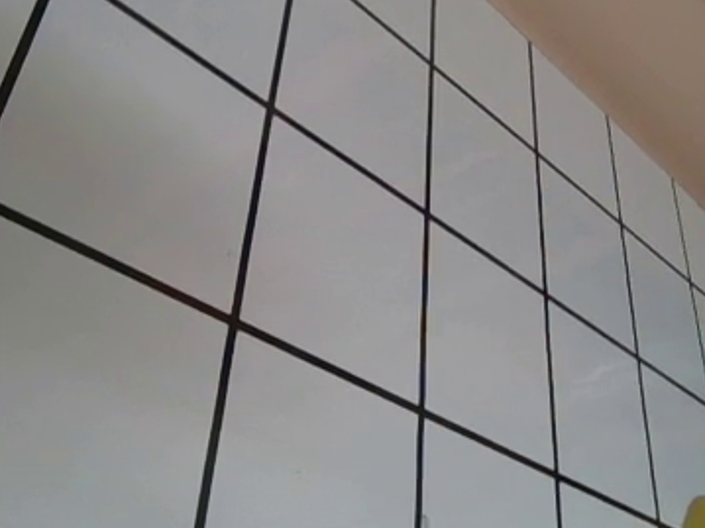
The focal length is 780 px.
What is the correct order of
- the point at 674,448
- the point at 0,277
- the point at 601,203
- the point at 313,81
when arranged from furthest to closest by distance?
the point at 601,203
the point at 674,448
the point at 313,81
the point at 0,277

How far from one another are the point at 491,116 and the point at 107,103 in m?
0.263

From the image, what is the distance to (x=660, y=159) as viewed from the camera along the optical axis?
0.673 meters

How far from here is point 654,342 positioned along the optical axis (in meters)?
0.525

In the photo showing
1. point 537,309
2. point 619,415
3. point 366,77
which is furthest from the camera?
point 619,415

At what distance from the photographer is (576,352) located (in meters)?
0.443

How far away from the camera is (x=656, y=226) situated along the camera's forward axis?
1.961 ft

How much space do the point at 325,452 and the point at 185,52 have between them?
161 millimetres

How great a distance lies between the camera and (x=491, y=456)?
0.356 metres

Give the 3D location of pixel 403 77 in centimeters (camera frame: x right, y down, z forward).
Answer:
(2.6, -9.8, 40.8)

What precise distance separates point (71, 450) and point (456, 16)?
360mm

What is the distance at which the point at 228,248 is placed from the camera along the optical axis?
0.281 meters

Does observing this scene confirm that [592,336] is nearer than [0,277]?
No

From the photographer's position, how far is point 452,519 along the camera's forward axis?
1.055ft

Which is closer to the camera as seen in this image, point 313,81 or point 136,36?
point 136,36

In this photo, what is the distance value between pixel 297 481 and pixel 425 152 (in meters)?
0.193

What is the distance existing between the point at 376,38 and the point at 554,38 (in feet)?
0.707

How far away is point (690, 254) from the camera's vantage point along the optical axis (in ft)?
2.068

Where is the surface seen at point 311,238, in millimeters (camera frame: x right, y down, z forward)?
(-17, -10, 315)

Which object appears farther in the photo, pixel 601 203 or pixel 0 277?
pixel 601 203

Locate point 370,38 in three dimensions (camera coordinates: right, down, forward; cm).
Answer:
(0.9, -11.6, 39.7)

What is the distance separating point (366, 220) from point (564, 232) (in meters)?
0.184

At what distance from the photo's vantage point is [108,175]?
0.827 feet
